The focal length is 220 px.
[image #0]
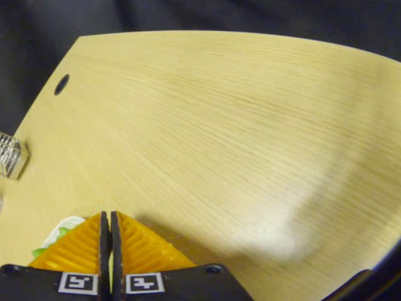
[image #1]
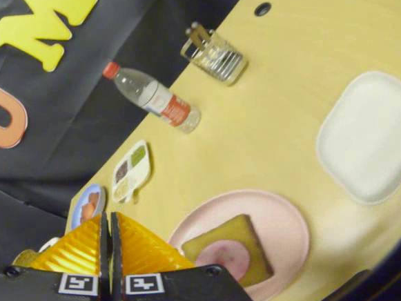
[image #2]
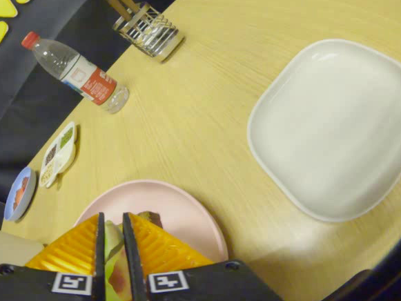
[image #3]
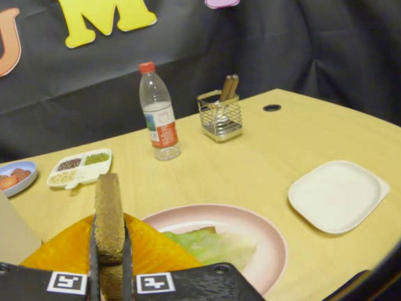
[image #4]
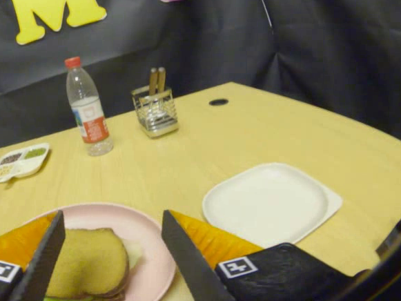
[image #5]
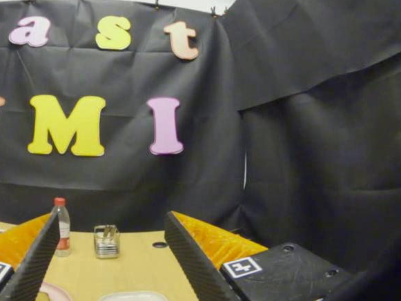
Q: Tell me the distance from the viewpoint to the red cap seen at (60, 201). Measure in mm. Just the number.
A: 524
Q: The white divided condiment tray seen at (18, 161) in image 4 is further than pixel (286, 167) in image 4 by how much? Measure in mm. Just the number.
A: 99
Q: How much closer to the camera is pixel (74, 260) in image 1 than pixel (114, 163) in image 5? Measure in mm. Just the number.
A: 855
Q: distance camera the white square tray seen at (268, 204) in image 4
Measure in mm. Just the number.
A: 257
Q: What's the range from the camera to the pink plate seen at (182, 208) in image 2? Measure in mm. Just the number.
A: 195
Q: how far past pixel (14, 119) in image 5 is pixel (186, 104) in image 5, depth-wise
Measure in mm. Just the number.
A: 374
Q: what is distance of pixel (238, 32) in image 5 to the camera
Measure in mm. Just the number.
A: 1158
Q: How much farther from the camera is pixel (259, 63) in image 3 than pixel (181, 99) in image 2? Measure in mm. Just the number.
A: 589
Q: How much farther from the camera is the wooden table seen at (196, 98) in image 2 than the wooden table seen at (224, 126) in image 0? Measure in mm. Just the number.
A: 110
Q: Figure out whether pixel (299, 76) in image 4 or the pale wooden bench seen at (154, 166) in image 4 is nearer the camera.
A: pale wooden bench seen at (154, 166) in image 4
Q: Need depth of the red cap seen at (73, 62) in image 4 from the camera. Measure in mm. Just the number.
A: 340
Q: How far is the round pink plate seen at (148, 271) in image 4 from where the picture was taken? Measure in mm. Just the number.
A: 175
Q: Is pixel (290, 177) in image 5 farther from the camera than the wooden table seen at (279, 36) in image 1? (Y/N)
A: Y
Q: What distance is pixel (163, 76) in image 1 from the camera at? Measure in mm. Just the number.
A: 754
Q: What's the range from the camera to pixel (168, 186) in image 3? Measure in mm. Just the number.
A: 391
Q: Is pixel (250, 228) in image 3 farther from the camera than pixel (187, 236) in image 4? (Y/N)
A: Y
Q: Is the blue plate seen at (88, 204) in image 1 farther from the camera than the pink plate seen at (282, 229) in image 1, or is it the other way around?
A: blue plate
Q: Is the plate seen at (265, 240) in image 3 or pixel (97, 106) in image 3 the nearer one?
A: plate seen at (265, 240) in image 3
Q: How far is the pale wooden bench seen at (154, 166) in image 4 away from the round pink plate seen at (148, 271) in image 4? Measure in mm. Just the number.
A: 228
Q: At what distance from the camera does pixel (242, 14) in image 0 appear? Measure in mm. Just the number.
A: 550
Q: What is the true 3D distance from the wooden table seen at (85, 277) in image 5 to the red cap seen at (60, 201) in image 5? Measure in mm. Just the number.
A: 268
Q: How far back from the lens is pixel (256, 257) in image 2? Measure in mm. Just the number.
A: 144
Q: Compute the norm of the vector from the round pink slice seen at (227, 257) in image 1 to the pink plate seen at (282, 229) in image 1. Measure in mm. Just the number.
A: 76
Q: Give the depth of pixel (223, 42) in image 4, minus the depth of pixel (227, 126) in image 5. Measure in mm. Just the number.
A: -323
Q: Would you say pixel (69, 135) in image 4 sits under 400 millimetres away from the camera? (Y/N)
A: N
